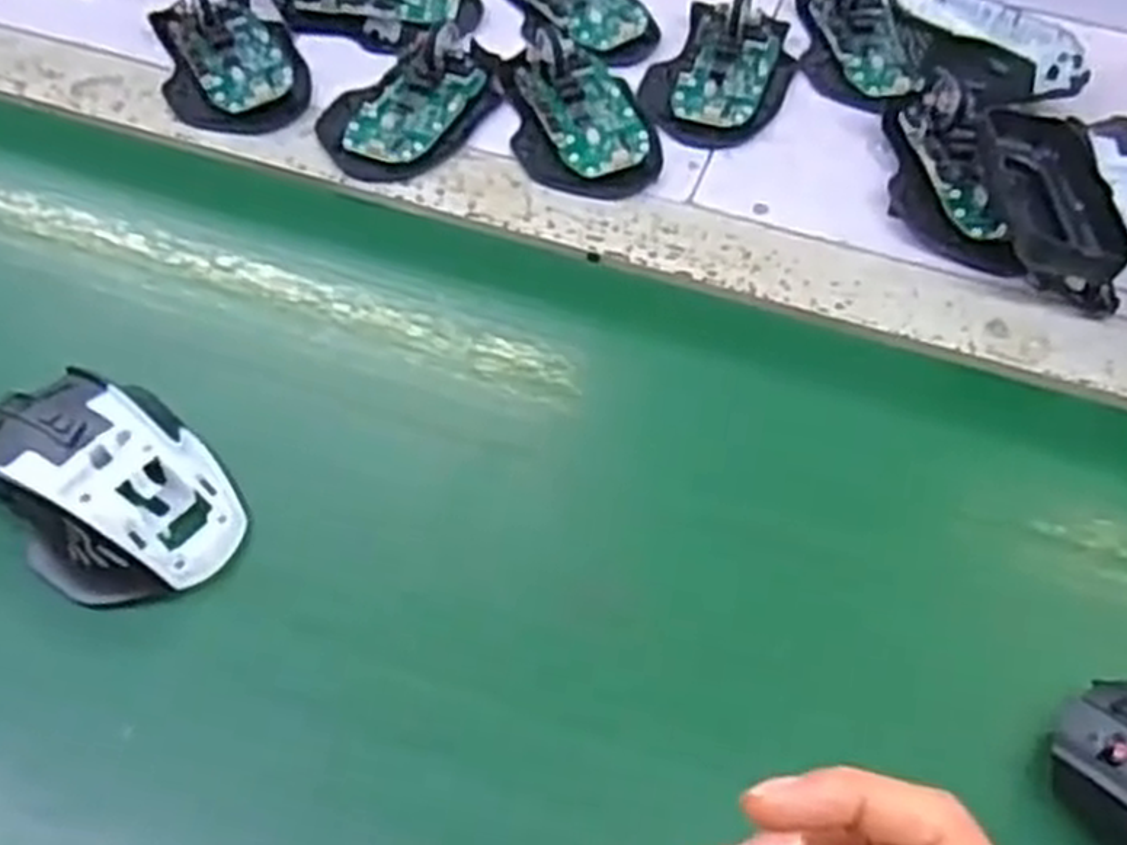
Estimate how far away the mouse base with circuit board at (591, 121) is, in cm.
59.7
